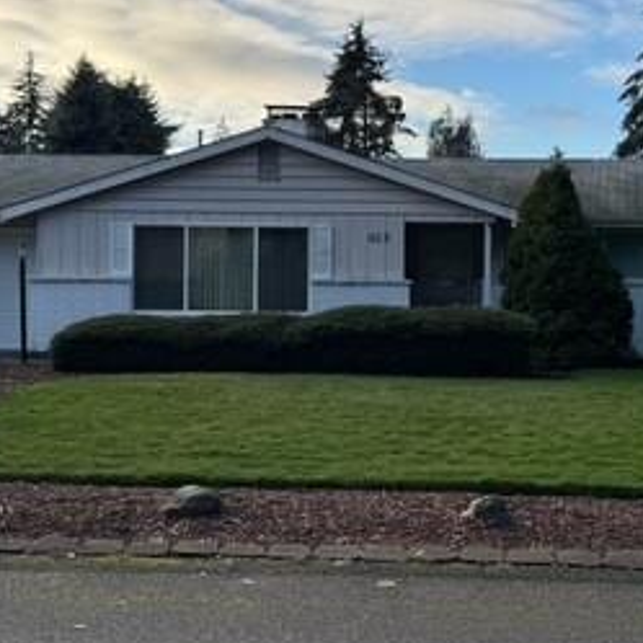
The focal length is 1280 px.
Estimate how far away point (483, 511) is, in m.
7.906
